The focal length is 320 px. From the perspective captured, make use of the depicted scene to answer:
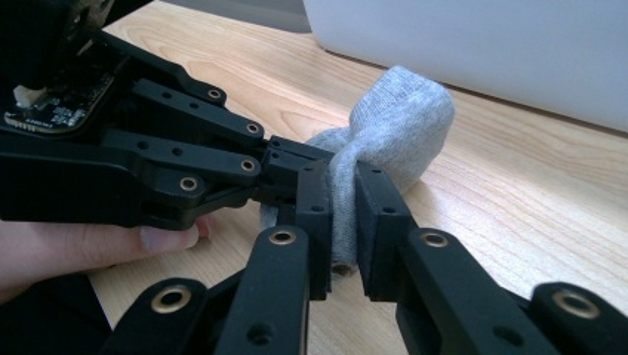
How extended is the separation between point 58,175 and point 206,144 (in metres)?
0.053

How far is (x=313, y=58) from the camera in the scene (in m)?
0.241

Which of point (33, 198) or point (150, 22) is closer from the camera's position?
point (33, 198)

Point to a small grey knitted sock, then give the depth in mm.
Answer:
(393, 124), 95 mm

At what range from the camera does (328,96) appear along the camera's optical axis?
20.9 cm

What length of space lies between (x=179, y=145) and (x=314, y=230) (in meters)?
0.060

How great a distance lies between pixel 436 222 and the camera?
0.139 meters

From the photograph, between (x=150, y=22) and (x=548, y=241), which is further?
(x=150, y=22)

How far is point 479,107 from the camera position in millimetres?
174

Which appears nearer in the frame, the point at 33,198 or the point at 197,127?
the point at 33,198

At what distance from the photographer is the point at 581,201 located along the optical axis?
130 millimetres

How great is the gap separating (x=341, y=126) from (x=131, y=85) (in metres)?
0.110

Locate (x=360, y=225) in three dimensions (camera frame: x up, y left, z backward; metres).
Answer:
(-0.012, -0.012, -0.083)

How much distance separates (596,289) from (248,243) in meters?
0.136

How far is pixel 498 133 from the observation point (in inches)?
6.32

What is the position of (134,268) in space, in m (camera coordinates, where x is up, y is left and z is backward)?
(-0.045, 0.089, -0.159)

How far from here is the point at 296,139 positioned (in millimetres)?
191

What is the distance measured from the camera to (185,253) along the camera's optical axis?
0.158 metres
